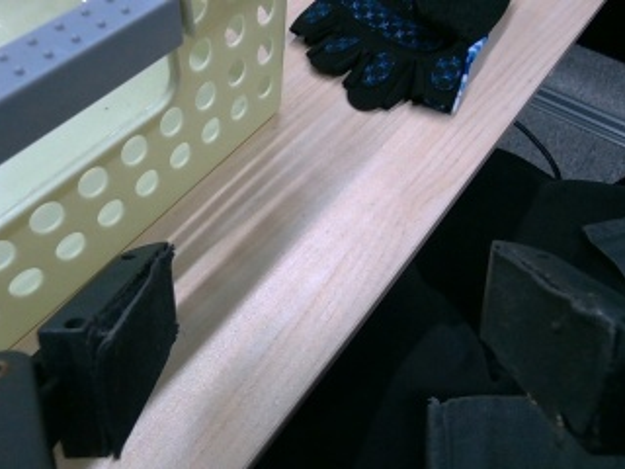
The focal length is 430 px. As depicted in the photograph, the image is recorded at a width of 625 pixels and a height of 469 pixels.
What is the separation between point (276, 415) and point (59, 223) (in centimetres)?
8.1

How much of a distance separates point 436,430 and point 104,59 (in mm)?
172

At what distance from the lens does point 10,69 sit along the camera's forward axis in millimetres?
72

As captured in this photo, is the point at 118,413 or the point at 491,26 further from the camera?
the point at 491,26

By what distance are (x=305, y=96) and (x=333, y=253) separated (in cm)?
8.2

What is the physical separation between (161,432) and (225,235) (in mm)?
67

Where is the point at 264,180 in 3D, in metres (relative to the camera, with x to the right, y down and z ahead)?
(-0.019, -0.021, 0.167)

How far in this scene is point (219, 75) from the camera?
134 millimetres

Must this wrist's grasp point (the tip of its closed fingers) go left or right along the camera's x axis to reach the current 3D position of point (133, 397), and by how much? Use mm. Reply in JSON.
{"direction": "left", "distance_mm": 37}

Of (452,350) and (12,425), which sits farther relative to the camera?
(452,350)

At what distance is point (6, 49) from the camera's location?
7.3cm

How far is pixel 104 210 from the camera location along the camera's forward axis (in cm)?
12.5

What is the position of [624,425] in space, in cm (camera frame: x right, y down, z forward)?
(4.7, 2.9, 6.5)

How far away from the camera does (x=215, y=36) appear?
4.82 inches

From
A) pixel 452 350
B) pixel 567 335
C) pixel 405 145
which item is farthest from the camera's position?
pixel 452 350

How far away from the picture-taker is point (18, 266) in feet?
0.353

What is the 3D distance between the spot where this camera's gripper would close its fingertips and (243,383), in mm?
47

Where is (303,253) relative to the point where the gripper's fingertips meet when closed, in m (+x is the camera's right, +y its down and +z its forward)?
(-0.009, -0.001, 0.038)

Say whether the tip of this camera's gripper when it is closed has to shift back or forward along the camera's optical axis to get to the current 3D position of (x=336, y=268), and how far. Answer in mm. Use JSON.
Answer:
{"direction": "forward", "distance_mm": 35}

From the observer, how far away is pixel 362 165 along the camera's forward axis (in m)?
0.175

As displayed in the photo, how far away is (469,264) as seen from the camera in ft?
0.937

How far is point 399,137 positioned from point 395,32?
0.061 m

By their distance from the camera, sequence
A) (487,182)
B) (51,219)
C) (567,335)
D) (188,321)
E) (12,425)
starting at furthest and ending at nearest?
(487,182) → (188,321) → (51,219) → (567,335) → (12,425)

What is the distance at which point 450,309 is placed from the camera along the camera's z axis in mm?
230

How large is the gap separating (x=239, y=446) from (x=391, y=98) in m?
0.152

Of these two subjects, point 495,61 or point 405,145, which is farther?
point 495,61

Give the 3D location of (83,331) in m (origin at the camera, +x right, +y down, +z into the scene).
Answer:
(-0.034, 0.014, 0.061)
